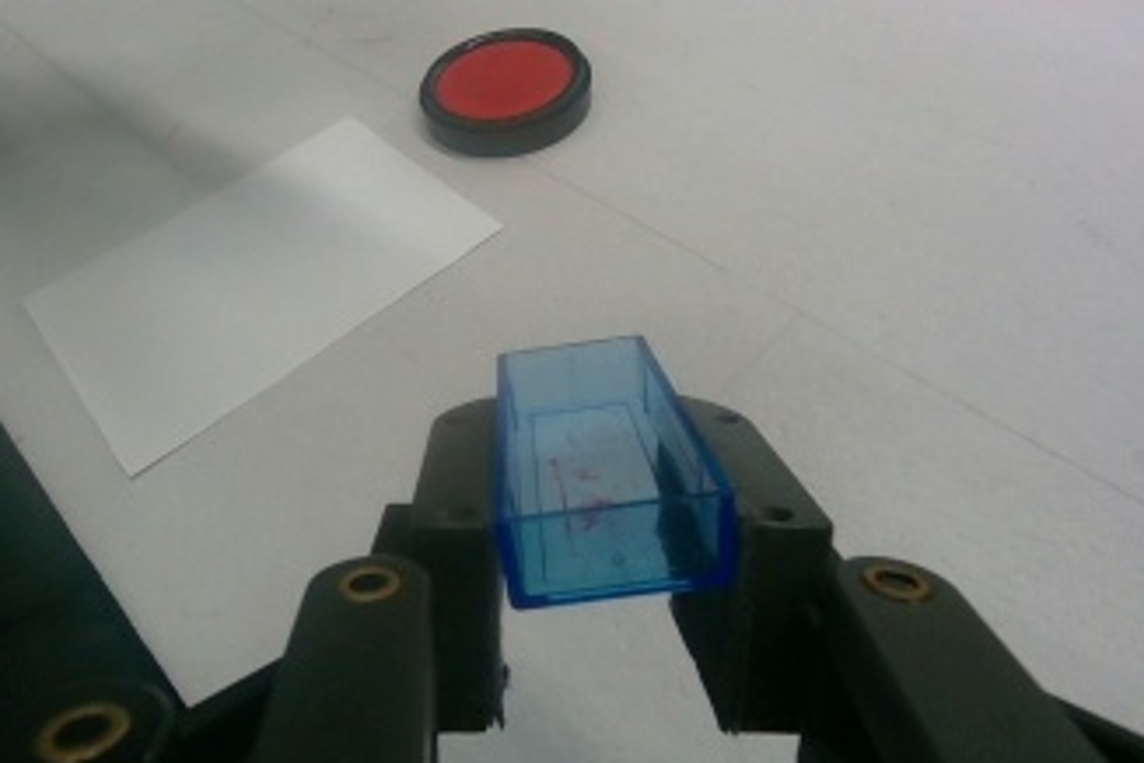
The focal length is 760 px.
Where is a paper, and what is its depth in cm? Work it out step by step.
Position in the image: (176, 334)
Edge pixels: (77, 389), (413, 168)
Apparent size = √((413 - 77)² + (389 - 168)²) = 402 px
Physical size ≈ 14.4 cm
Distance = focal length × physical size / apparent size = 760 × 14.4 / 402 = 27.2 cm
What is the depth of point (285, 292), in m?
0.266
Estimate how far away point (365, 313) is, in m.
0.255
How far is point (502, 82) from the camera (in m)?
0.301
